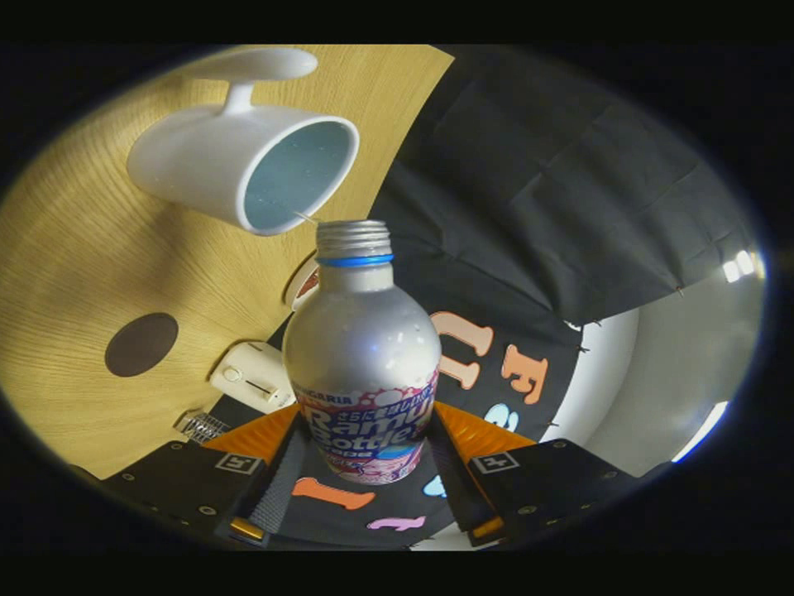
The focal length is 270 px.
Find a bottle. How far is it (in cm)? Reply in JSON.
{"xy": [363, 348], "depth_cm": 8.9}
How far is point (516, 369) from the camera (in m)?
0.875
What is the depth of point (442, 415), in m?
0.118
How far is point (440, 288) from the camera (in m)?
0.892
